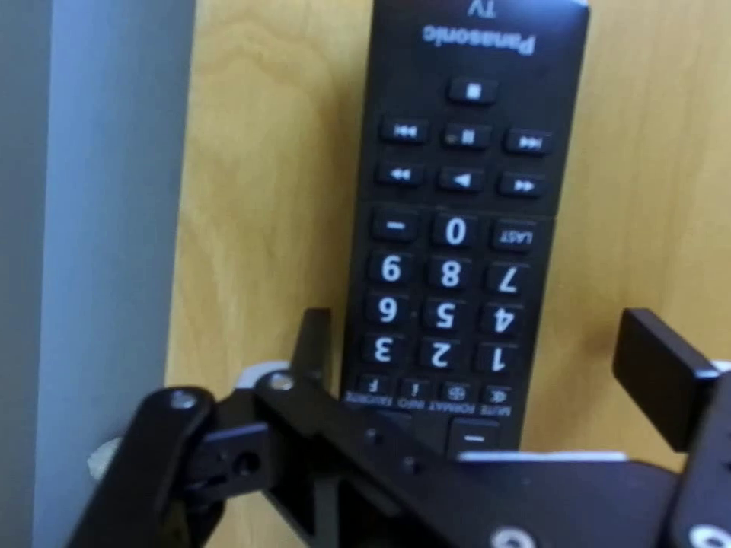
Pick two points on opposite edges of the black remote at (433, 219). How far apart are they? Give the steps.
Actual span: about 4.8 cm
Opposite edges: (356, 212), (552, 232)
Span in pixels = sqrt((552 - 356)^2 + (232 - 212)^2) = 197 px
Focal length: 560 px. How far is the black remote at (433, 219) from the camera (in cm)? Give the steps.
Depth = focal length * actual span / span in pixels = 560 * 4.8 / 197 = 13.6 cm
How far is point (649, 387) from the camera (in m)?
0.144
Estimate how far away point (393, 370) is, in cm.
14.4
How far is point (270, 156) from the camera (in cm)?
15.7
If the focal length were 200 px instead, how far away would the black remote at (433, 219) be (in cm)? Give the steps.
Depth = focal length * actual span / span in pixels = 200 * 4.8 / 197 = 4.9 cm
